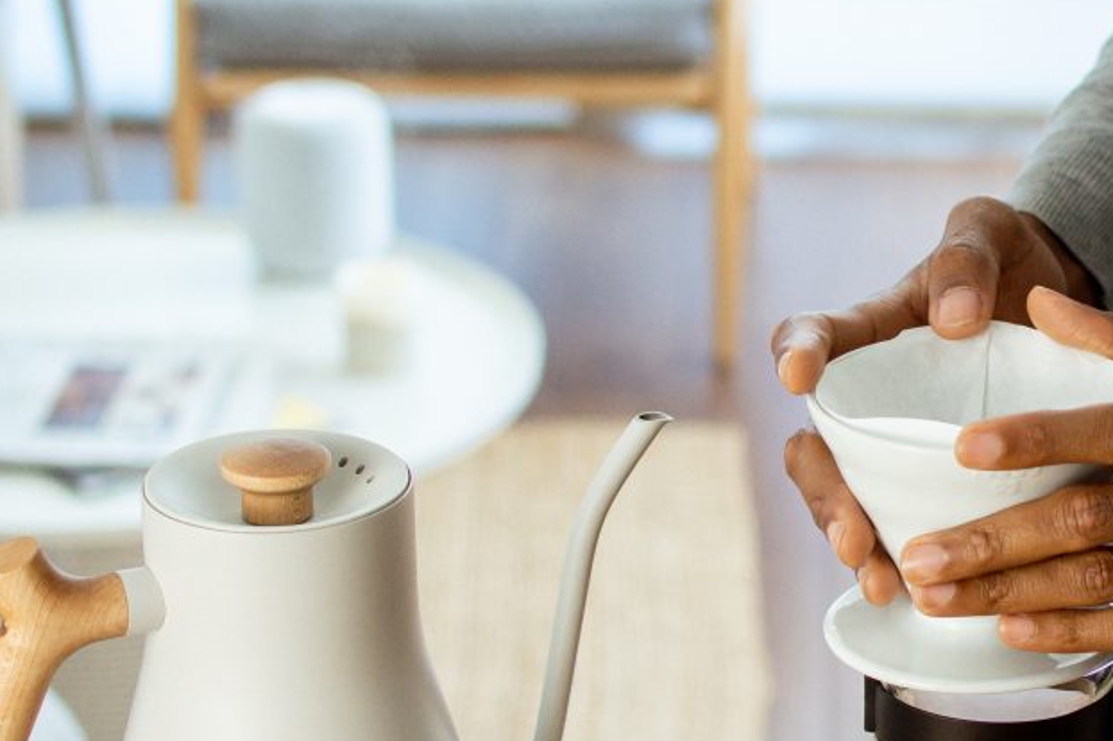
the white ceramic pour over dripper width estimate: 12.3 cm
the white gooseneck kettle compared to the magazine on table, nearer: the white gooseneck kettle
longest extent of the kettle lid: 8.4 cm
